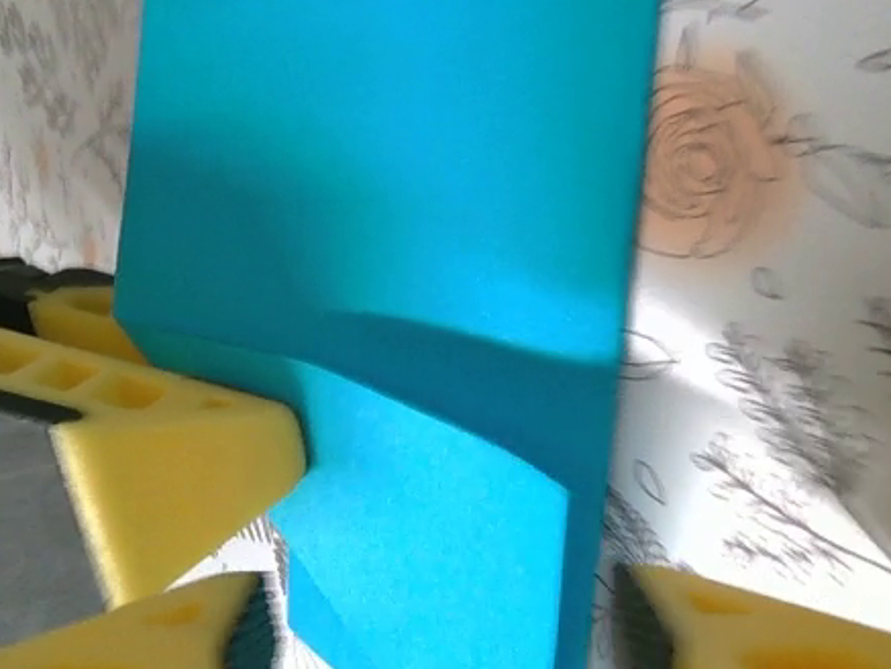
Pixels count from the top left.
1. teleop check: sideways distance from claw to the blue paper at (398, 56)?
Left: 7 mm
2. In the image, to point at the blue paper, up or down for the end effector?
Up
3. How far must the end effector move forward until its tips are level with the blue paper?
About 71 mm
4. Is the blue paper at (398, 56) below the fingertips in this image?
No
